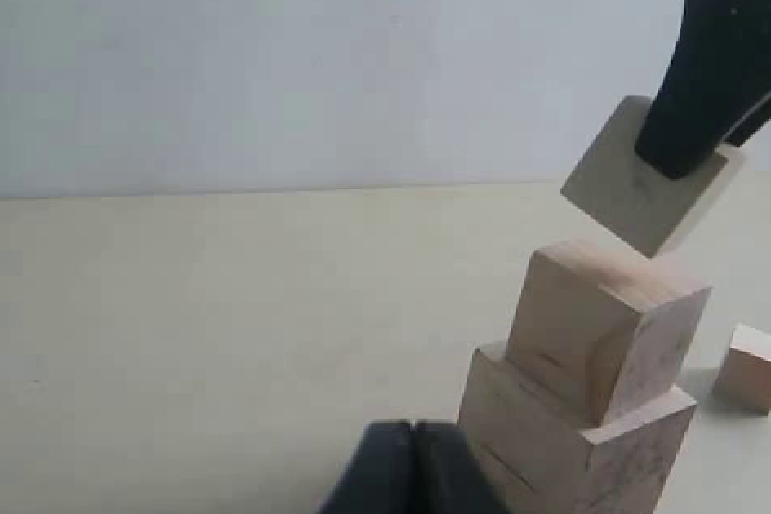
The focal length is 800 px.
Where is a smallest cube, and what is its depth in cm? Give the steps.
Location: (758, 363)
Edge pixels: (742, 403), (767, 334)
Apparent size = √((767 − 742)² + (403 − 334)²) = 73 px
Real size ≈ 5.0 cm
Depth = focal length × real size / apparent size = 800 × 5.0 / 73 = 54.8 cm
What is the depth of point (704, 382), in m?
0.56
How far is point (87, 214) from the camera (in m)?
0.65
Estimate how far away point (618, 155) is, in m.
0.33
